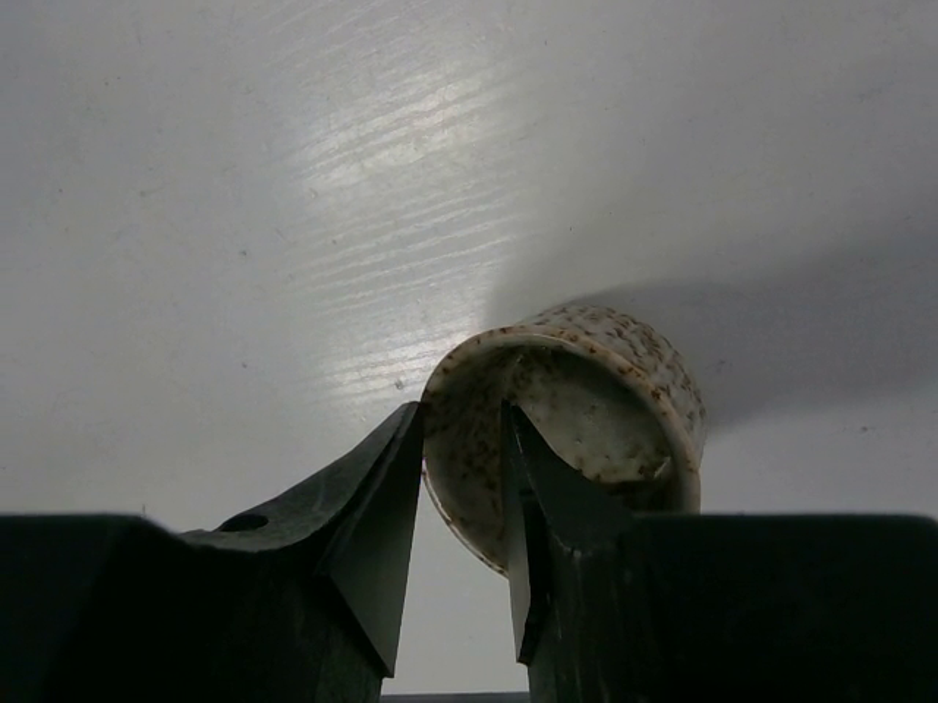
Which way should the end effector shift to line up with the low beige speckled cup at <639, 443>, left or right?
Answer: right
